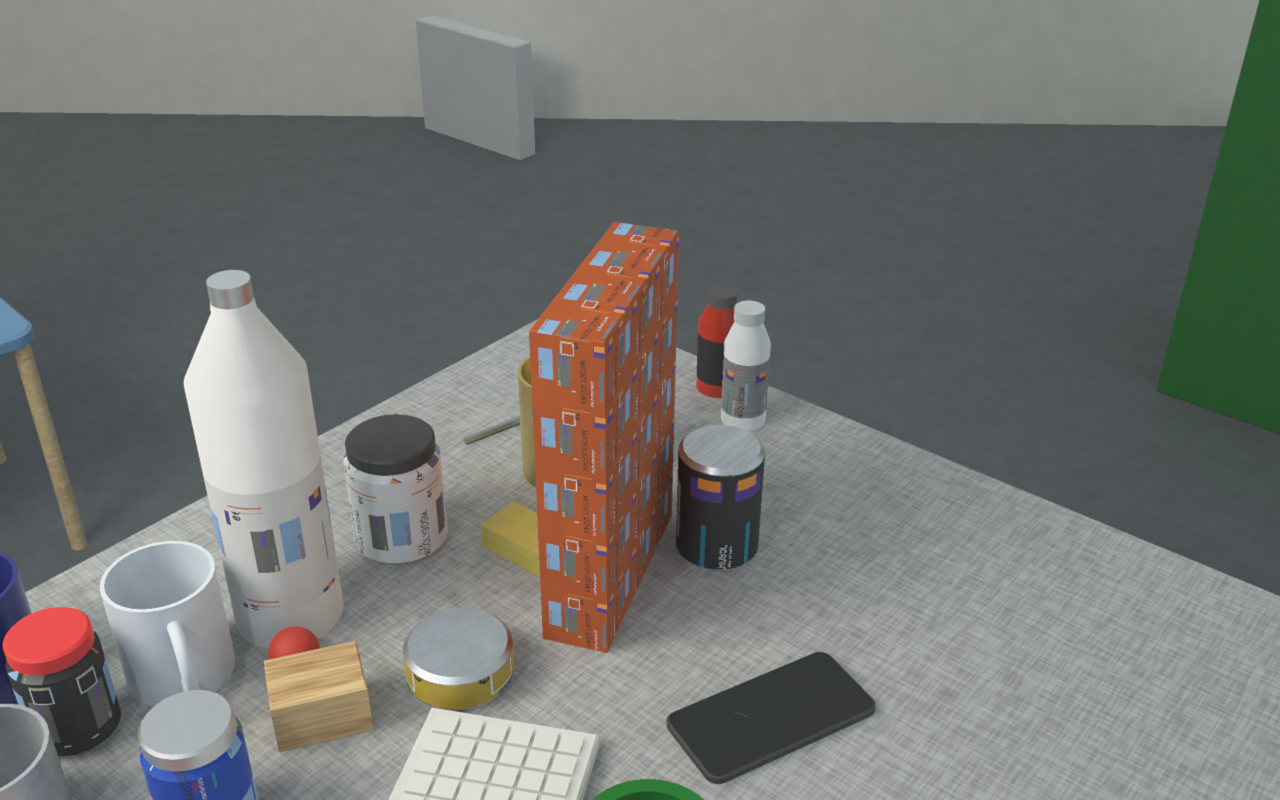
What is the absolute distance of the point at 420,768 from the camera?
90.3 cm

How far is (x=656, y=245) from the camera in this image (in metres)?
1.001

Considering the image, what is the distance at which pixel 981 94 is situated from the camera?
4253 mm

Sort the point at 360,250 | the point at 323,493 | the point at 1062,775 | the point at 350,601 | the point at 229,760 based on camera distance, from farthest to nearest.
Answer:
1. the point at 360,250
2. the point at 350,601
3. the point at 323,493
4. the point at 1062,775
5. the point at 229,760

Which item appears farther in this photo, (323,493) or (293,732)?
(323,493)

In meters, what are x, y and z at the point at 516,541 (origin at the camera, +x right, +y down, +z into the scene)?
(-0.108, 0.123, 1.109)

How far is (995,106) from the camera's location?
14.025 feet

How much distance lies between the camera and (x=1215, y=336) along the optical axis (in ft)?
8.911

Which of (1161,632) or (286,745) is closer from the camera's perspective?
(286,745)

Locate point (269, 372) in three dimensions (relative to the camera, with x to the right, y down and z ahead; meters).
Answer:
(-0.266, -0.020, 0.912)

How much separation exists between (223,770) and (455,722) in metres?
0.177

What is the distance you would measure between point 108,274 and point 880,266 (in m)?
2.023

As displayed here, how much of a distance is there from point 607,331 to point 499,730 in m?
0.305

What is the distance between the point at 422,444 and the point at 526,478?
6.56 inches

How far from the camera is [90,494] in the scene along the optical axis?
2506 mm

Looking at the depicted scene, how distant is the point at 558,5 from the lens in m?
4.114

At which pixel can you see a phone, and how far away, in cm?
[769,716], 95.9 cm

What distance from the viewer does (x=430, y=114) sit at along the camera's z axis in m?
4.174

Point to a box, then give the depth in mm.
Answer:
[604,430], 910 mm
